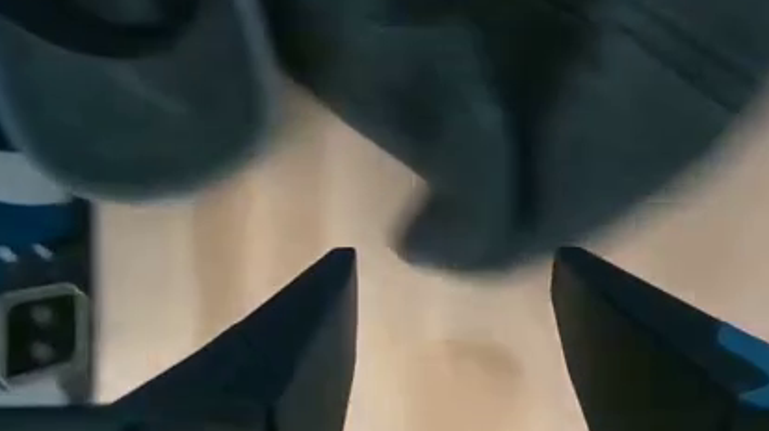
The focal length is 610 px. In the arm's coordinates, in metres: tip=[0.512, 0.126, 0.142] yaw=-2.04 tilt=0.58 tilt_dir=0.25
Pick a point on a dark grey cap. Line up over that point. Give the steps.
Dark grey cap: at (599, 13)
Spot straight below the gripper: (579, 249)
Error right in the picture: about 0.011 m
Error up in the picture: about 0.090 m
Picture right, in the arm's axes = (cos(yaw), sin(yaw)) = (cos(-2.04), sin(-2.04)) = (-0.452, -0.892)
Picture up, in the arm's axes = (-sin(yaw), cos(yaw)) = (0.892, -0.452)
Move = error right * picture right + error up * picture up = 0.011 * (-0.452, -0.892) + 0.090 * (0.892, -0.452) = (0.075, -0.050) m
New position = tip + move = (0.512, 0.126) + (0.075, -0.050) = (0.587, 0.076) m
Distance to move = sqrt(0.075^2 + (-0.050)^2) = 0.090 m
Lined up before moving (within 0.02 m)? 0.090 >= 0.02, so no
